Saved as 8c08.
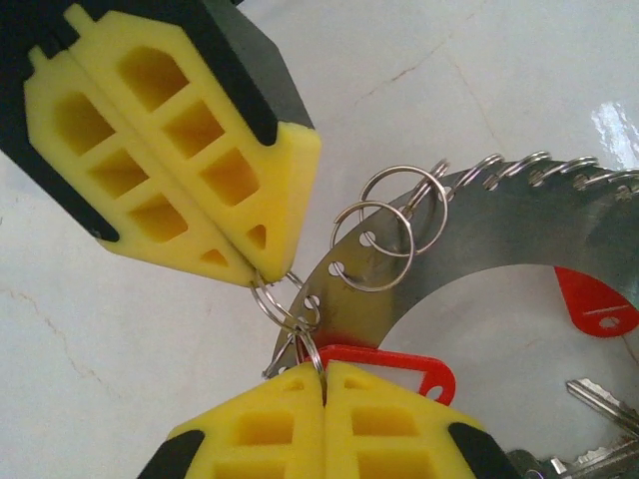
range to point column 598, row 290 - 12.9 cm
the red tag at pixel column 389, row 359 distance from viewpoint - 10.9 cm
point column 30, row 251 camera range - 31.1 cm
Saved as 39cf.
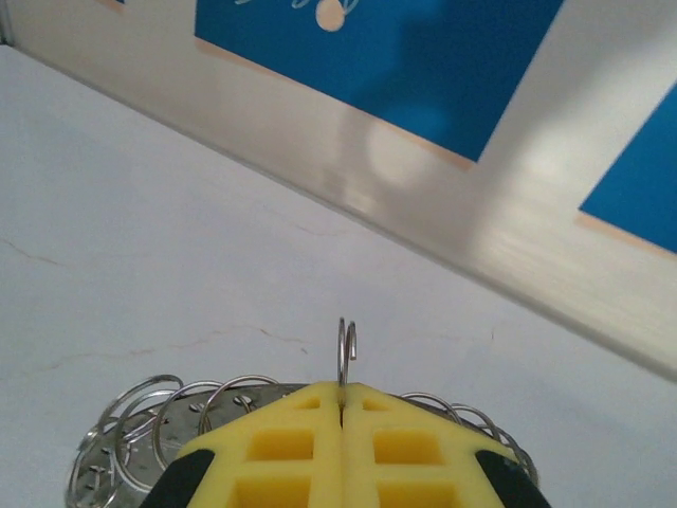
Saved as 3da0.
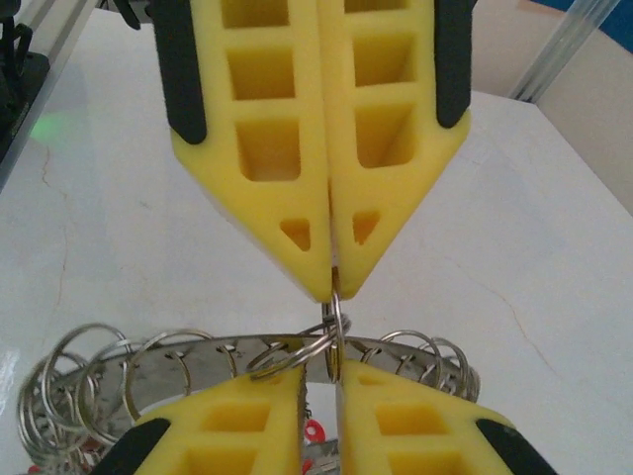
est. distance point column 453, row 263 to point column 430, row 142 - 31.9 cm
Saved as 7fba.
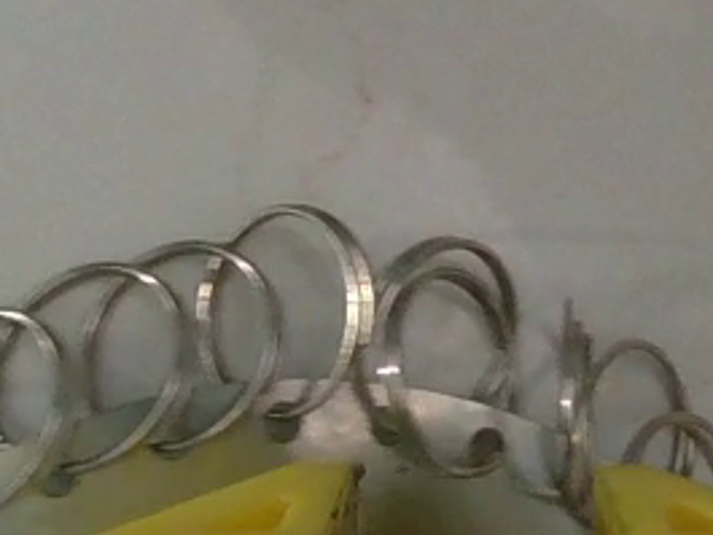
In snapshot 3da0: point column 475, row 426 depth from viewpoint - 6.2 cm
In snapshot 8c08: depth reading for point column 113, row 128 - 7.8 cm
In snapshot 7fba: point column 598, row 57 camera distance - 13.3 cm
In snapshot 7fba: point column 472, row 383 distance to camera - 12.7 cm
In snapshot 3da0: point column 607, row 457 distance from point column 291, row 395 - 32.6 cm
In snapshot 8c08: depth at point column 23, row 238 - 32.0 cm
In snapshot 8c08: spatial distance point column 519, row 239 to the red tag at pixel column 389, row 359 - 4.8 cm
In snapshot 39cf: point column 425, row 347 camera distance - 42.0 cm
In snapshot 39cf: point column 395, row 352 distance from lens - 40.4 cm
